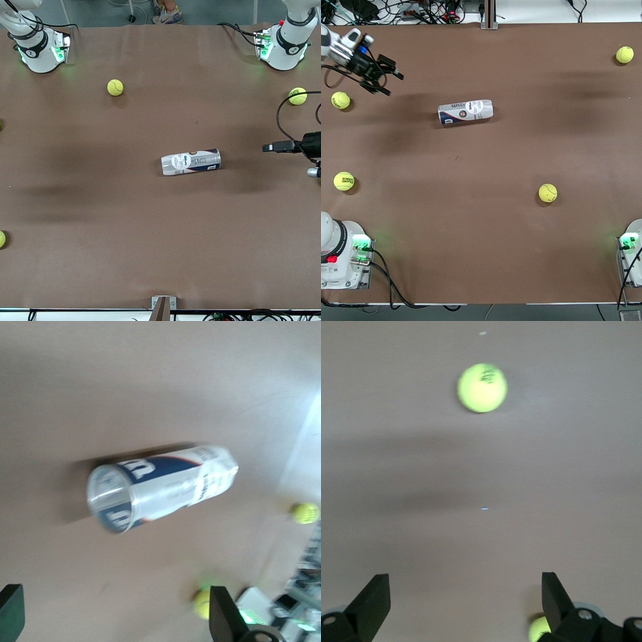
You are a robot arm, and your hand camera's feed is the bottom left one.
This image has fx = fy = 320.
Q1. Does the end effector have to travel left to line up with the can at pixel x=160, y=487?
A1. no

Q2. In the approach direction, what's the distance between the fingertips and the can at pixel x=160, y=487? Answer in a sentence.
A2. The fingertips would come level with the can at pixel x=160, y=487 after a forward move of 183 mm.

